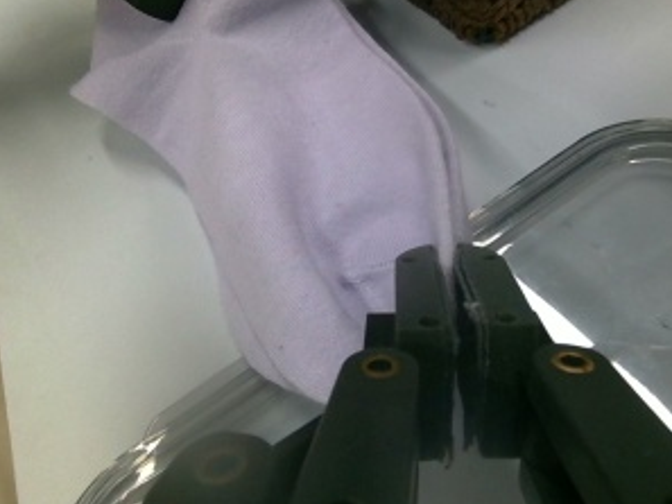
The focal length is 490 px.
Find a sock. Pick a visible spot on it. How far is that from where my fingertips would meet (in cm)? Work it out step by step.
Where the fingertips would meet: pixel (441, 285), depth ≈ 11.2 cm
Sock: pixel (256, 89), depth ≈ 16.2 cm
Forward = object depth - fingertip depth = 16.2 - 11.2 = 5.0 cm
Right of the fingertips ≈ -5.7 cm
Down from the fingertips ≈ -6.2 cm
Straight-line distance = sqrt(forward^2 + right^2 + down^2) = sqrt(5.0^2 + (-5.7)^2 + (-6.2)^2) = 9.8 cm
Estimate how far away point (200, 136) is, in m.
0.16
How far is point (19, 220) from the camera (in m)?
0.19
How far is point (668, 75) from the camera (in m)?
0.15
